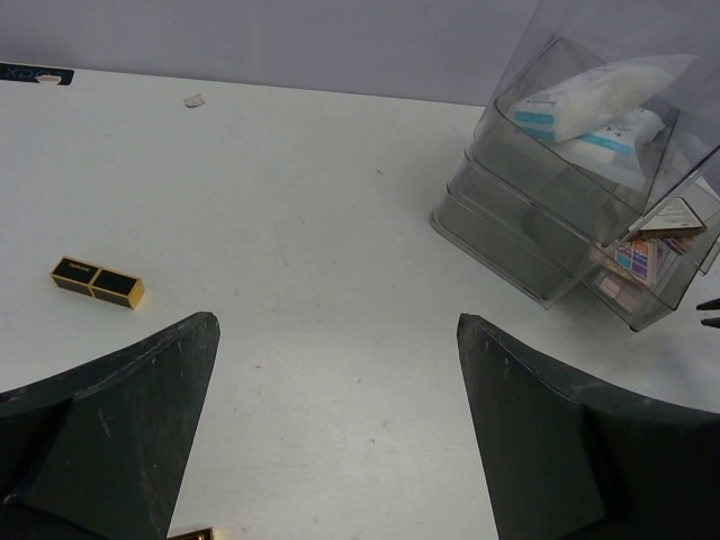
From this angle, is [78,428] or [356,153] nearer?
[78,428]

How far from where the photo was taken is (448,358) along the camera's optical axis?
1.476 ft

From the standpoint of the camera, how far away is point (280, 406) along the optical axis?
1.278 ft

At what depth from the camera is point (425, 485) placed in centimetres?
37.6

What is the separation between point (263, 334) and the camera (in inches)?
16.71

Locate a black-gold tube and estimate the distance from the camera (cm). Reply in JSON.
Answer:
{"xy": [98, 282], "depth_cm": 39.6}

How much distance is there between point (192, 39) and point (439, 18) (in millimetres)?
331

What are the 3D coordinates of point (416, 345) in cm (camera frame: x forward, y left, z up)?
(45.1, -6.7, -7.3)

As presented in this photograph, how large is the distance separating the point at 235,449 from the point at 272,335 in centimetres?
10.8

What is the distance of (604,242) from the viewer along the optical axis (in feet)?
1.496

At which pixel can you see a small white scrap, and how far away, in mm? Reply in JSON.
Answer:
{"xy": [194, 100], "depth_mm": 591}

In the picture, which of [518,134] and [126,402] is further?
[518,134]

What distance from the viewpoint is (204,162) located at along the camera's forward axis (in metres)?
0.533

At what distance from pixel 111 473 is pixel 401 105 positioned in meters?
0.678

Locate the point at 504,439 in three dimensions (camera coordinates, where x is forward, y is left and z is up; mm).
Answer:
(104, -36, -39)

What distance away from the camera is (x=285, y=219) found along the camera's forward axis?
20.01 inches

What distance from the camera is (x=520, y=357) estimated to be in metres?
0.101

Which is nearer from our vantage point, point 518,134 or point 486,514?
point 486,514
